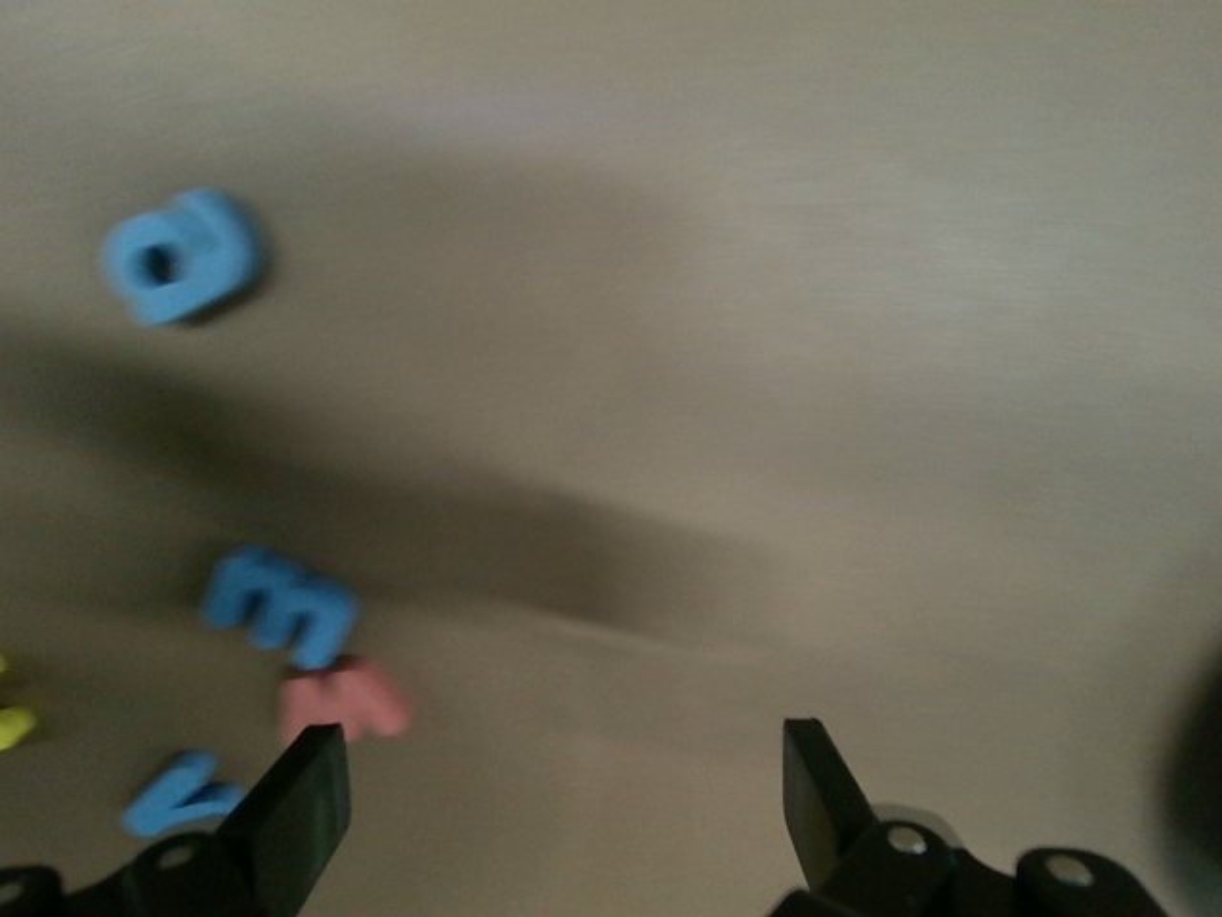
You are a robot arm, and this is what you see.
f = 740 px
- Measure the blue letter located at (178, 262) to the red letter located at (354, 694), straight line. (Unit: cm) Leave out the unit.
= 12.4
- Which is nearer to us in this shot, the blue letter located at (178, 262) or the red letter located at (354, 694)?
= blue letter
